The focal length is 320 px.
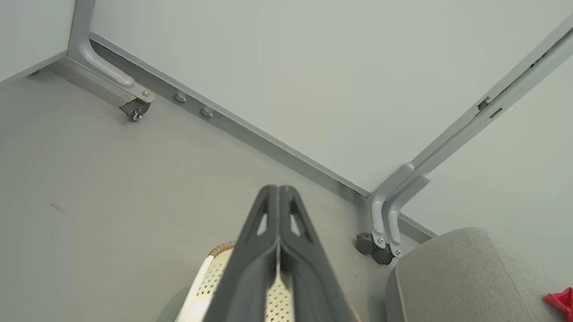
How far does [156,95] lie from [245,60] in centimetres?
28.2

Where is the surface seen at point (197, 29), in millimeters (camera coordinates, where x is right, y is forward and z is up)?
(-215, 771, 320)

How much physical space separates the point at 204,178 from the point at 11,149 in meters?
0.384

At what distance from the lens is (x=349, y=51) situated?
2.573ft

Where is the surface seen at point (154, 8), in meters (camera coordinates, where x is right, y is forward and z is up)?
(-0.311, 0.745, 0.362)

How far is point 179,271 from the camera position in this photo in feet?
1.871

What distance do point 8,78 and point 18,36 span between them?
82mm

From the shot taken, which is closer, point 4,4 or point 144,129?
point 4,4

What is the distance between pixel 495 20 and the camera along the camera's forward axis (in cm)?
72.7

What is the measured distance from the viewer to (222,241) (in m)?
0.670

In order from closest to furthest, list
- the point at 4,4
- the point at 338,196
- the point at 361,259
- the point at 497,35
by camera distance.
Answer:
the point at 4,4
the point at 497,35
the point at 361,259
the point at 338,196

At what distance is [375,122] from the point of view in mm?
886

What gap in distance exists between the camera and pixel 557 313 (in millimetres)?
502

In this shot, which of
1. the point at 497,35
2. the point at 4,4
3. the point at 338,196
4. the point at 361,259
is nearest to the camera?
the point at 4,4

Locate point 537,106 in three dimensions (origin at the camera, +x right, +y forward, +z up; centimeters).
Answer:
(64.1, 83.3, 14.0)

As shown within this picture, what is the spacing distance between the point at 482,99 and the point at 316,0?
1.608ft

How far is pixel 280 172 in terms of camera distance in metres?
0.959

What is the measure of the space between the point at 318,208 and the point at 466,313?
0.472 m

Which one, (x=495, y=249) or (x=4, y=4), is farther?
(x=495, y=249)

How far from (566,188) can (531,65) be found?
440 millimetres

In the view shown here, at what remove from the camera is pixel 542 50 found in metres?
0.760

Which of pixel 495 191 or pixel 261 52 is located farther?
pixel 495 191

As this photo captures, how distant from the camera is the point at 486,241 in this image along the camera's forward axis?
2.085 ft
